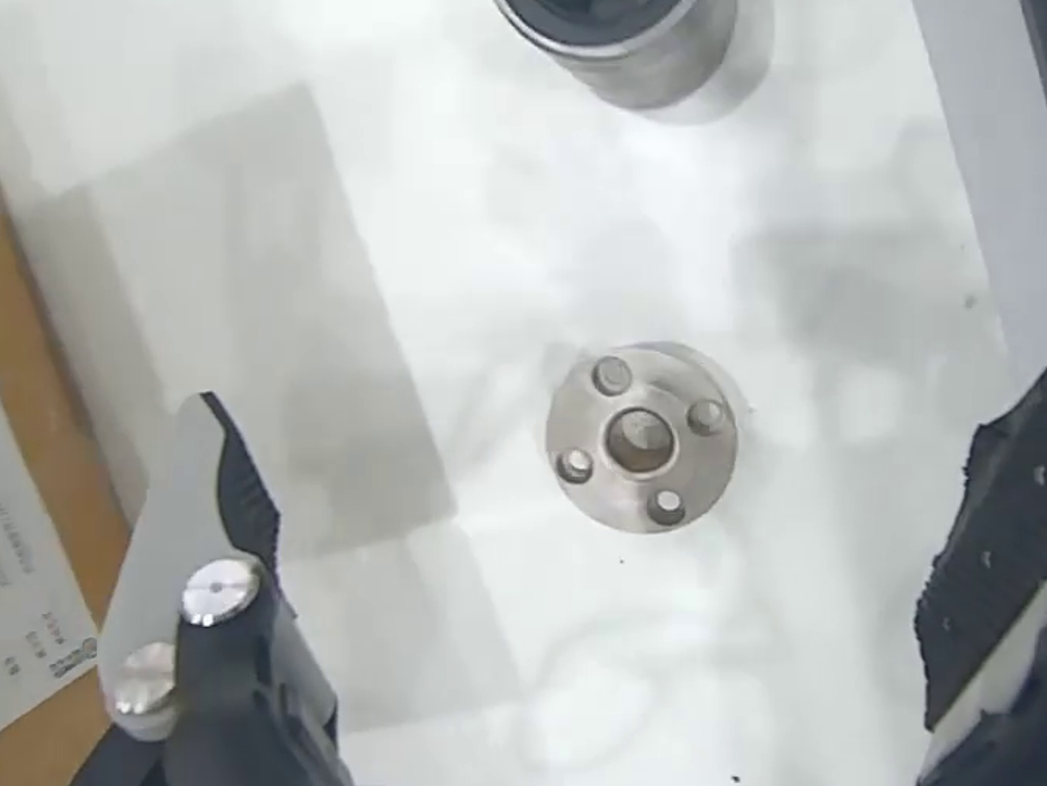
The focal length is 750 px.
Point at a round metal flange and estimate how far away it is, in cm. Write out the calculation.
Location: (643, 425)
Endpoints: (546, 439), (736, 439)
Size in pixels = 736 − 546 = 190 px
True size ≈ 5.7 cm
Depth = focal length × true size ÷ size in pixels = 750 × 5.7 ÷ 190 = 22.5 cm
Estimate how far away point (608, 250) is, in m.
0.233
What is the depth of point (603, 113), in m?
0.227
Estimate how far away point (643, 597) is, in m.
0.251
